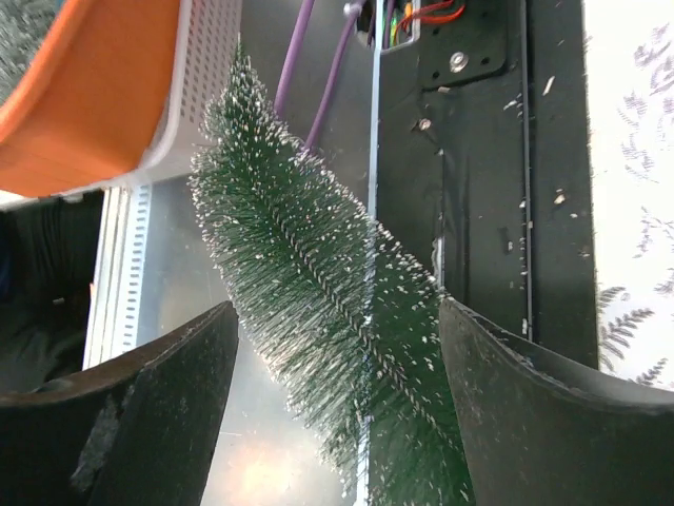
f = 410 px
which one closer to camera, the point at 280,359 or the point at 634,414?
point at 634,414
From this vantage point, how far off is the point at 77,178? (in millimetres) Roughly is fine.
379
In three-dimensional space, how far apart are the point at 354,267 and the point at 634,414? (in millimetres) Roughly is fine.
205
Could you estimate how far the point at 156,479 is from the camera? (in millimetres) Roughly is fine.
83
depth of the point at 354,267
(in millimetres) Roughly is fine.
252
Quick one: depth of the point at 17,386? (in millimetres) Roughly is fine.
664
